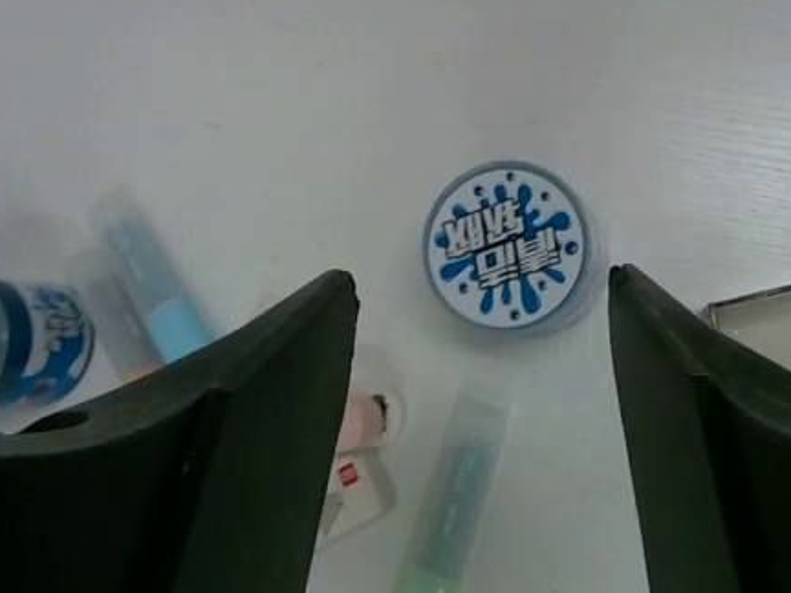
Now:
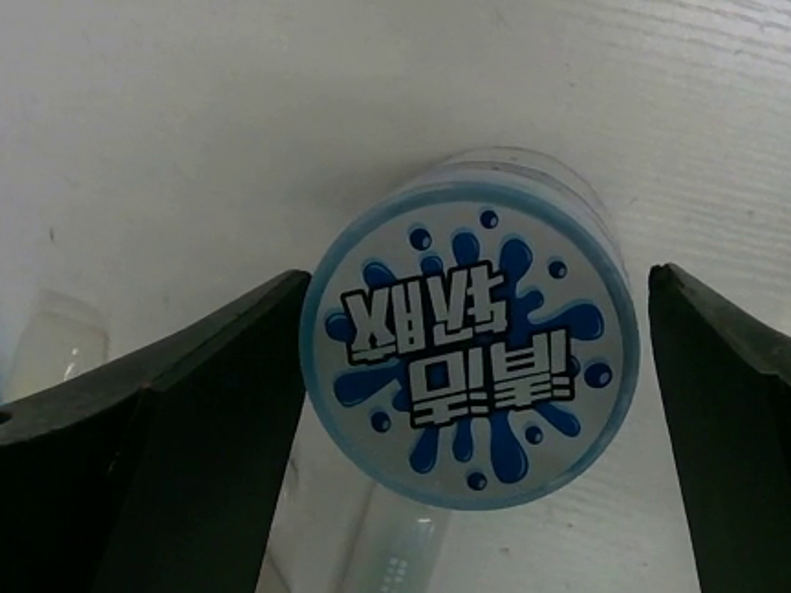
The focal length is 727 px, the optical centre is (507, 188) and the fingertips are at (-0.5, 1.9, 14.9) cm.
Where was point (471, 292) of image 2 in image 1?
[504, 213]
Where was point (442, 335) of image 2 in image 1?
[492, 238]
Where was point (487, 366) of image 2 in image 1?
[516, 251]
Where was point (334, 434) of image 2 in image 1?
[441, 298]
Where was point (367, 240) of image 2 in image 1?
[453, 195]
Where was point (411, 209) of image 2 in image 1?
[473, 177]
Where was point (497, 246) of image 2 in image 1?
[515, 189]
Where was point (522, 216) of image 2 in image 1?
[526, 173]
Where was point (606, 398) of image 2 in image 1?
[577, 259]
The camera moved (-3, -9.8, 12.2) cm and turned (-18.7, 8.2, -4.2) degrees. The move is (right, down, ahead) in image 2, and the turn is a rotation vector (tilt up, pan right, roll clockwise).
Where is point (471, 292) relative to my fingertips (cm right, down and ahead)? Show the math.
Same point in image 1: (504, 213)
Lens distortion: small
Corrected for the turn = (504, 213) rotated by (18.7, -8.2, 4.2) degrees = (403, -36)
Shift in y = -36 - 292 = -328 px
Pixels from centre = -36 - 188 = -224 px
Depth = (focal length · move down - pixels from centre · move ahead) / shift = (727 · (-9.8) - (-224) · 12.2) / (-328) = (-7124.6 - (-2732.8)) / (-328) = -4391.8 / (-328) = 13.4 cm
Right of the camera = (x - centre x) · depth / focal length = (471 - 507) · 13.4 / 727 = -0.7 cm
Down from the camera = (y - centre y) · depth / focal length = (292 - 188) · 13.4 / 727 = 1.9 cm
From the fingertips = (right, down, depth) - fingertips = (-0.7, 1.9, 13.4) - (-0.5, 1.9, 14.9) = (-0.2, 0.0, -1.5) cm
Between the fingers? maybe
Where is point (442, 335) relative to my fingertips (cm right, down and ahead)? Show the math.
Same point in image 1: (492, 238)
Lens distortion: small
Corrected for the turn = (492, 238) rotated by (18.7, -8.2, 4.2) degrees = (389, -10)
Shift in y = -10 - 335 = -345 px
Pixels from centre = -10 - 188 = -198 px
Depth = (focal length · move down - pixels from centre · move ahead) / shift = (727 · (-9.8) - (-198) · 12.2) / (-345) = (-7124.6 - (-2415.6)) / (-345) = -4709 / (-345) = 13.6 cm
Right of the camera = (x - centre x) · depth / focal length = (442 - 507) · 13.6 / 727 = -1.2 cm
Down from the camera = (y - centre y) · depth / focal length = (335 - 188) · 13.6 / 727 = 2.7 cm
From the fingertips = (right, down, depth) - fingertips = (-1.2, 2.7, 13.6) - (-0.5, 1.9, 14.9) = (-0.7, 0.8, -1.3) cm
Between the fingers? yes
